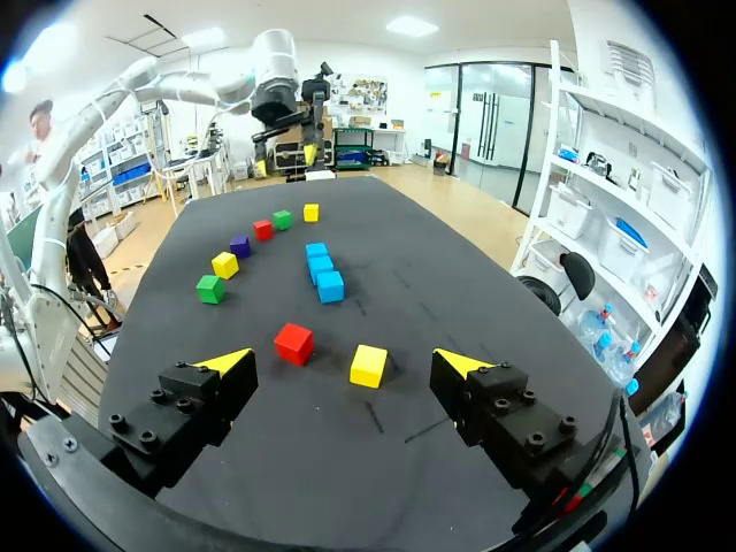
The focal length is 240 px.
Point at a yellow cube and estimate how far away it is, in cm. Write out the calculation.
Location: (368, 366)
Endpoints: (352, 363), (385, 370)
Size in the image = √((385 - 352)² + (370 - 363)²) = 34 px
True size ≈ 3.1 cm
Distance from the camera = focal length × true size / size in the image = 240 × 3.1 / 34 = 21.9 cm
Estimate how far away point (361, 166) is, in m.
4.01
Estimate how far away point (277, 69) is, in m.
0.35
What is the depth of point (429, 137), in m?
4.37
